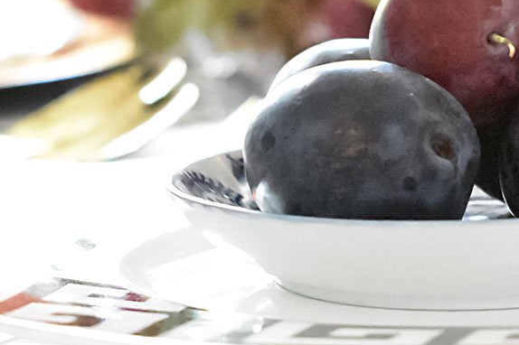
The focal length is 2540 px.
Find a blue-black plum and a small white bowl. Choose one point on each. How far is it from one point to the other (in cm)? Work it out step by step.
Blue-black plum: at (362, 144), depth ≈ 57.1 cm
Small white bowl: at (465, 243), depth ≈ 55.0 cm
Difference across the image ≈ 3.1 cm
Depth difference = 57.1 - 55.0 = 2.1 cm
Total distance = √(difference across the image² + depth difference²) = √(3.1² + 2.1²) = 3.7 cm
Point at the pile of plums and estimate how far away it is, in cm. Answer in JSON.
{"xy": [468, 111], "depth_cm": 61.0}
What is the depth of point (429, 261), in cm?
55.3
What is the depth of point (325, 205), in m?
0.571
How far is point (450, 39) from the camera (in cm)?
60.5
